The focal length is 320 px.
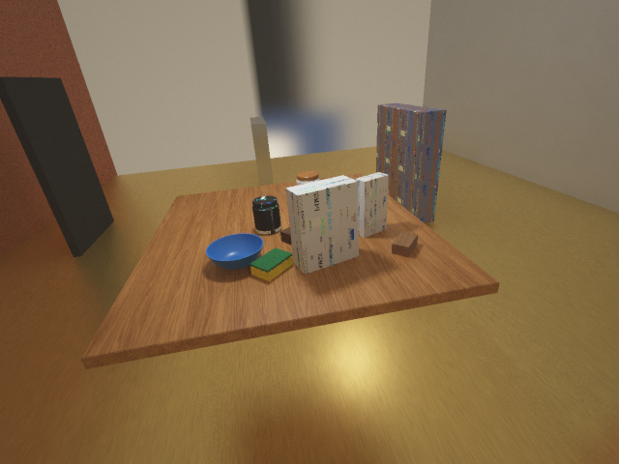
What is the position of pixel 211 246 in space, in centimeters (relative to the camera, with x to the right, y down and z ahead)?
(-26.2, 4.0, 84.9)

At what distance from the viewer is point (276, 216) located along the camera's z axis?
974 mm

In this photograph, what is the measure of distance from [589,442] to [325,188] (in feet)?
4.14

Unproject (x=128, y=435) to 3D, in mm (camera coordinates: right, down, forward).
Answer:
(-687, 772, 1204)

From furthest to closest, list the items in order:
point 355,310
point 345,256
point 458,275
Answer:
point 345,256
point 458,275
point 355,310

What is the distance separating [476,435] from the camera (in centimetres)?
111.4

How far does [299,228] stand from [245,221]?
0.42 m

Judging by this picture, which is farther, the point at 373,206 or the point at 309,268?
the point at 373,206

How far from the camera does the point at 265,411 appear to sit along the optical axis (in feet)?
4.11

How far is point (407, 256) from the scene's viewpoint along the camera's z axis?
81.5 centimetres

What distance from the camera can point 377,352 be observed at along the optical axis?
1475mm

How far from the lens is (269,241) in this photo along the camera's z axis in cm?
95.4

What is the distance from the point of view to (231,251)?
0.89 meters

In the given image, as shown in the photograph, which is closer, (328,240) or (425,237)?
(328,240)

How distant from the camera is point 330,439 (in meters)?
1.14

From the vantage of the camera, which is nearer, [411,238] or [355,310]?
[355,310]

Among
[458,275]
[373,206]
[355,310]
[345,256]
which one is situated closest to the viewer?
[355,310]

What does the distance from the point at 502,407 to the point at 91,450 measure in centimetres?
153.2

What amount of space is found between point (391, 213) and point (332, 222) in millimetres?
391

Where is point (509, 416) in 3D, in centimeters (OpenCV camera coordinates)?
(73.4, 67.7, 116.7)

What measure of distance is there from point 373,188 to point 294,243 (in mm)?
277

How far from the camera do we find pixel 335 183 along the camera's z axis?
74.6 cm

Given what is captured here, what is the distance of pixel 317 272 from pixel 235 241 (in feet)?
0.87
